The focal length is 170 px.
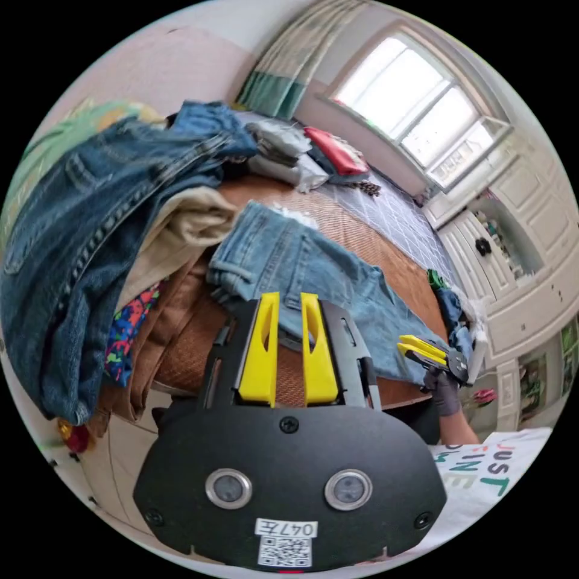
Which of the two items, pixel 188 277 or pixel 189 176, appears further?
pixel 188 277

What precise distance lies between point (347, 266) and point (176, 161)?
0.606 m

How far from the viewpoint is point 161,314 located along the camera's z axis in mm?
311

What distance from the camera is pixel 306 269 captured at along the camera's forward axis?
0.537 metres

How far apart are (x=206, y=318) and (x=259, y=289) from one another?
15.2 cm

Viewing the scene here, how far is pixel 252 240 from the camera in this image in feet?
1.528

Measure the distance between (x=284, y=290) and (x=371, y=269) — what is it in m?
0.462

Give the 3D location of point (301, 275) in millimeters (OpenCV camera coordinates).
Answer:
(34, -58, 522)

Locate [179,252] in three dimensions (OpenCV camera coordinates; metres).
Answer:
(-0.202, -0.075, 0.264)

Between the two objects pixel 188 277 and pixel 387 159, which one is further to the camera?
pixel 387 159

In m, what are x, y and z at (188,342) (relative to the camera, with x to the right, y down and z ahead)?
(-0.241, 0.115, 0.347)

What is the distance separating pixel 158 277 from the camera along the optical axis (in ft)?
0.807

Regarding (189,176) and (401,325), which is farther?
(401,325)

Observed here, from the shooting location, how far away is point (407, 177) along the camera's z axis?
2.532 metres

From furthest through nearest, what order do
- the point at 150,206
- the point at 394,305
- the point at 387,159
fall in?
the point at 387,159 → the point at 394,305 → the point at 150,206

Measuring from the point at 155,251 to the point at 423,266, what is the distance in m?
1.940

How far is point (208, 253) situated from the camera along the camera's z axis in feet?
1.412

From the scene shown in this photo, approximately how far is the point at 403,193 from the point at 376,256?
10.583ft

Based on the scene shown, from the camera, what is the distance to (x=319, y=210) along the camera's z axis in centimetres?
84.8

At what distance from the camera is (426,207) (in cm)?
260.3

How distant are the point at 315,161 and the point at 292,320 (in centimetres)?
127.3

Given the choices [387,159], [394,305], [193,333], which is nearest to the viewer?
[193,333]

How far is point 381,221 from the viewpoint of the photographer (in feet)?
4.196
